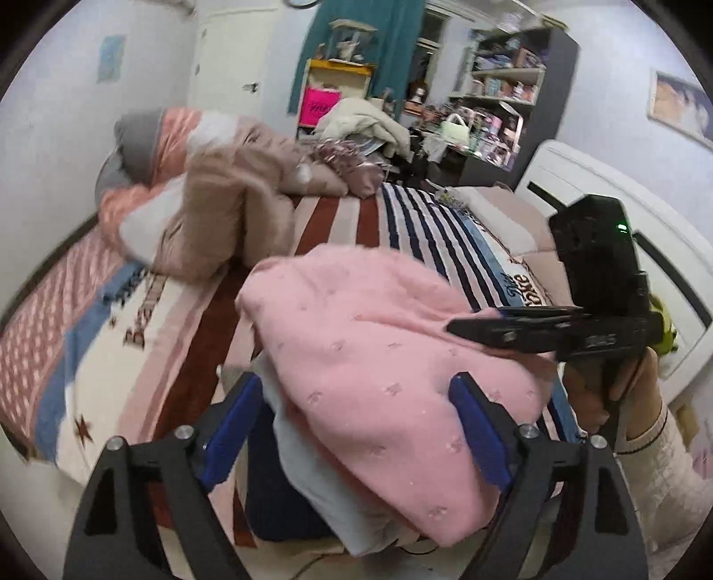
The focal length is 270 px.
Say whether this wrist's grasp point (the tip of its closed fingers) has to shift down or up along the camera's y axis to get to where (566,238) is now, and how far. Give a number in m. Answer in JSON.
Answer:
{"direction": "up", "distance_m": 0.086}

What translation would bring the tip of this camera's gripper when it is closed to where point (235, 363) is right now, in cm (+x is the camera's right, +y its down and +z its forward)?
(-19.3, 6.6, 27.1)

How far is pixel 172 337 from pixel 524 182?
1910mm

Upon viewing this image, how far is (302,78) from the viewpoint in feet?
6.70

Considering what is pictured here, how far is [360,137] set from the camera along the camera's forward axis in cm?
160.7

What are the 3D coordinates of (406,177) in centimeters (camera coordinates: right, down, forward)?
(38.0, -93.2, 188.2)

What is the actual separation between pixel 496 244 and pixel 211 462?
122.7cm

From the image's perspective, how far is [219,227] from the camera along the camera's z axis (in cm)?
41.9

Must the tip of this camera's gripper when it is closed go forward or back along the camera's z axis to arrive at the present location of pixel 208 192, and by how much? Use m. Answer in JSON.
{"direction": "forward", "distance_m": 0.228}

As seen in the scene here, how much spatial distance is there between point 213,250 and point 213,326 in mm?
139

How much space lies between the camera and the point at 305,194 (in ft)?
3.15

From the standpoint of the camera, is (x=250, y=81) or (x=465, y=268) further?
(x=250, y=81)

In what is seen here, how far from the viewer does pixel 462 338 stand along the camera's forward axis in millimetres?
153

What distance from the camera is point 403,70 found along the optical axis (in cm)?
204.5

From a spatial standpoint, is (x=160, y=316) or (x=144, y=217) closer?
(x=160, y=316)

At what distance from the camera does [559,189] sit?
43.29 inches

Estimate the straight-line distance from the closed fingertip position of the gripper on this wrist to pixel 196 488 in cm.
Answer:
9.2

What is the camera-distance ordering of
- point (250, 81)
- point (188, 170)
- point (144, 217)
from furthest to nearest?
point (250, 81) > point (144, 217) > point (188, 170)

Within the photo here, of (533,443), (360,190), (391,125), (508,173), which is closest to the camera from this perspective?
(533,443)

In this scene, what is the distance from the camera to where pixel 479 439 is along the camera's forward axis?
0.08m

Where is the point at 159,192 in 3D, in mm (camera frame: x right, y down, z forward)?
(-557, -310, 581)

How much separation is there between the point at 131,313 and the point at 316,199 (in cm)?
75.2

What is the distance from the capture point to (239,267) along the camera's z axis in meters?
0.57

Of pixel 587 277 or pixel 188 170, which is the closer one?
pixel 587 277

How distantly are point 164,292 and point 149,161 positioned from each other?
50.5 centimetres

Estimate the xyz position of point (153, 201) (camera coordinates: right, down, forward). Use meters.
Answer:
(-0.529, -0.259, 0.531)

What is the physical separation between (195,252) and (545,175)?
1.75 metres
